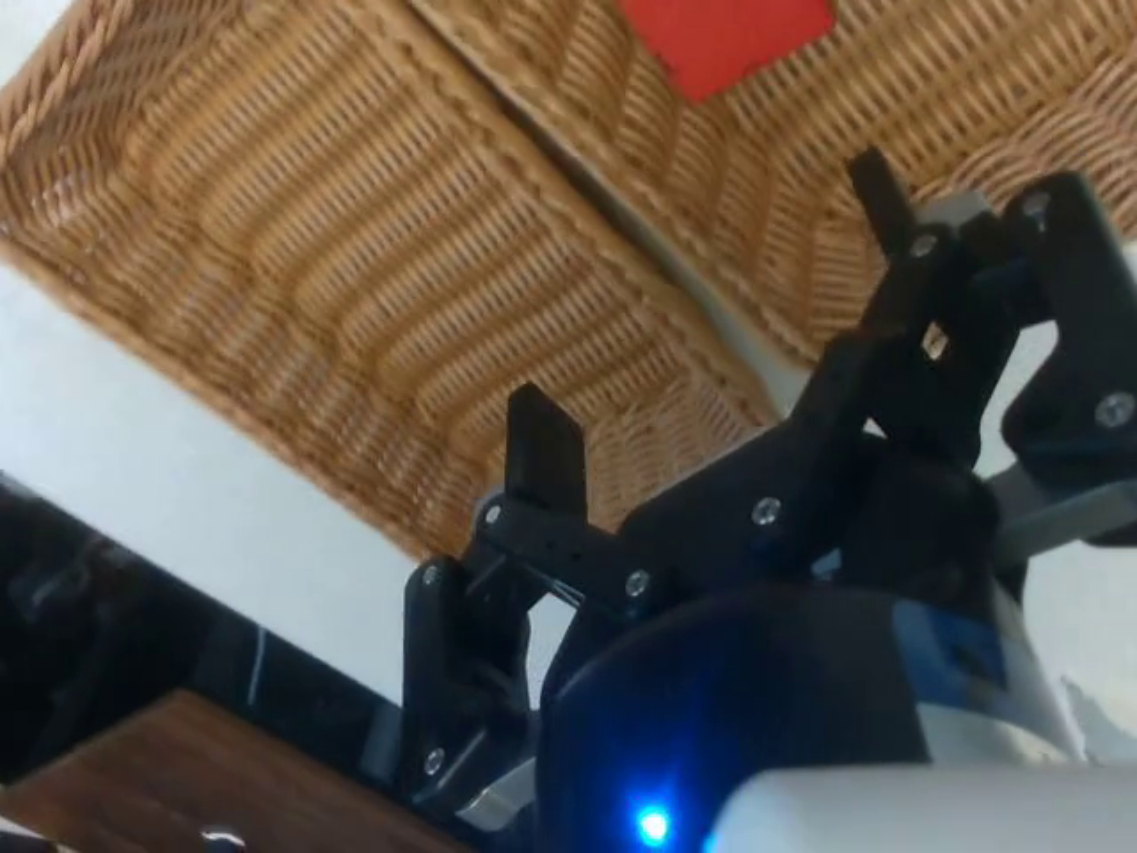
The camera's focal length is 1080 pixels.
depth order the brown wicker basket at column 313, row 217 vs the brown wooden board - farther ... the brown wooden board
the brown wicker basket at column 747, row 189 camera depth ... 0.38m
